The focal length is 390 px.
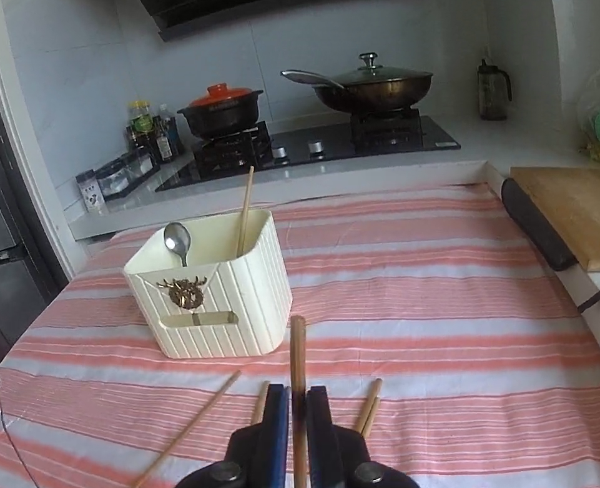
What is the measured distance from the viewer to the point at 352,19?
1102mm

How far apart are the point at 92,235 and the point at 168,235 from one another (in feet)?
1.90

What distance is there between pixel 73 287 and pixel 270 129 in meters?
0.88

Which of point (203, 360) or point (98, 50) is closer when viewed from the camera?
point (203, 360)

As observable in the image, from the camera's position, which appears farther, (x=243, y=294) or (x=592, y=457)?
(x=243, y=294)

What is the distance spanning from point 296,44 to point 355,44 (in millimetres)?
193

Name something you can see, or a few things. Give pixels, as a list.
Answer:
- single chopstick (298,362)

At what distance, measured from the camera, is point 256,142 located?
1.05m

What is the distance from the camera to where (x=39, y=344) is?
517 mm

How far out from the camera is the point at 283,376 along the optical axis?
38.1 centimetres

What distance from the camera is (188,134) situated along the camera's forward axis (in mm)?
1349

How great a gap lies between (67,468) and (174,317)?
21.5 cm

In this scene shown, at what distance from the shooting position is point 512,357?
334 millimetres

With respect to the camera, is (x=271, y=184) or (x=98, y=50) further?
(x=98, y=50)

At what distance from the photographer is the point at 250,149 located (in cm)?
103.0

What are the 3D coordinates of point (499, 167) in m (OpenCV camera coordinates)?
(0.379, -0.155, 0.655)

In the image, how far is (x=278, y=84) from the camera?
1.24 meters

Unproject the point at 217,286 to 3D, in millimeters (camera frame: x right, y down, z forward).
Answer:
(-82, 42, 376)
